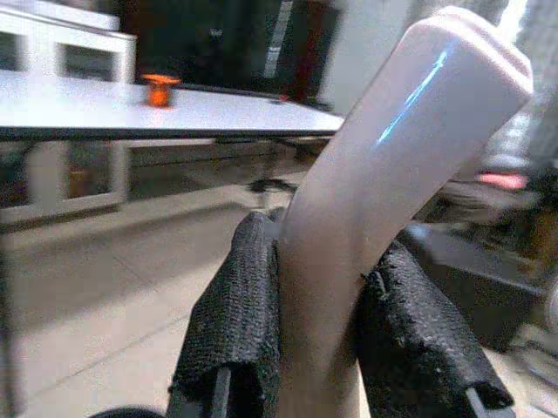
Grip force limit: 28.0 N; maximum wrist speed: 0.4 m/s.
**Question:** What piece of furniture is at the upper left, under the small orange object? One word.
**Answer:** Table

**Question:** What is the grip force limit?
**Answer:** The grip force limit is 28.0 N.

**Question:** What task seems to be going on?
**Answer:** The gripper is holding a smooth, pale handle-like object.

**Question:** What distance separates pixel (384,68) from the camera?
**Answer:** It's about 7cm away.

**Question:** Between pixel (25,387) and pixel (346,310), which is nearer the lens?
**Answer:** Pretty sure it's pixel (346,310).

**Question:** For this image, determine the depth of the dustpan handle at pixel (384,183).
**Answer:** Roughly 7cm from the viewpoint.

**Question:** Tell me how far into the scene pixel (401,96) sits, measured from the camera.
**Answer:** It's roughly 7cm from the lens.

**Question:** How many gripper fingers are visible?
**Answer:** Two fingers

